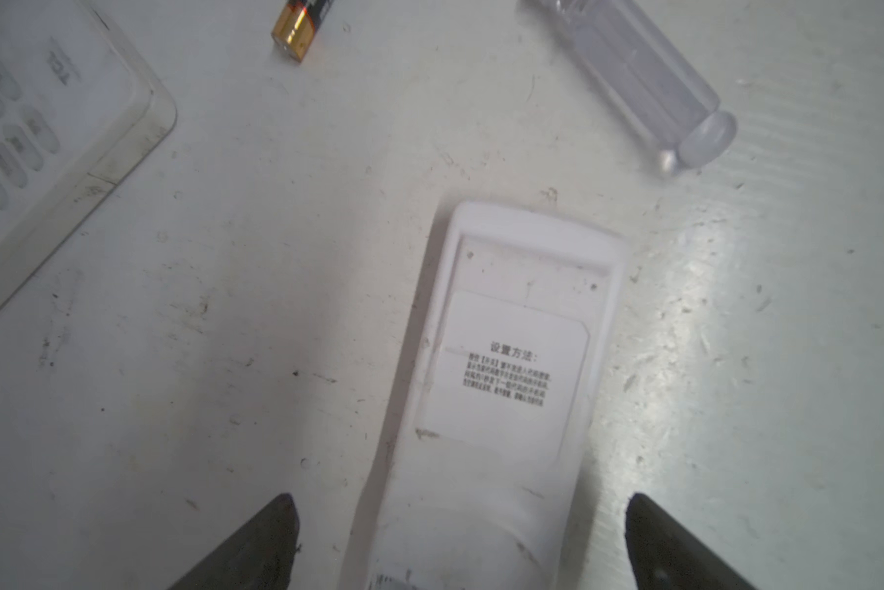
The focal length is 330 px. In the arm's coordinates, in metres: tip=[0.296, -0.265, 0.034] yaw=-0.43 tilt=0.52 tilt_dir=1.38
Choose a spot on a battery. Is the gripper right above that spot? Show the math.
Battery: at (292, 44)
Where the gripper would land: (450, 506)
Gap right in the picture ≈ -0.055 m
Gap up in the picture ≈ 0.141 m
Picture right, in the arm's axes = (cos(yaw), sin(yaw)) = (cos(-0.43), sin(-0.43)) = (0.909, -0.417)
Picture up, in the arm's axes = (-sin(yaw), cos(yaw)) = (0.417, 0.909)
Move = gap right × picture right + gap up × picture up = -0.055 × (0.909, -0.417) + 0.141 × (0.417, 0.909) = (0.009, 0.151) m
Goal = tip + move = (0.296, -0.265) + (0.009, 0.151) = (0.305, -0.114) m
Length of the move = √(0.009² + 0.151²) = 0.151 m
Lined up (within 0.02 m)? 0.151 ≥ 0.02, so no
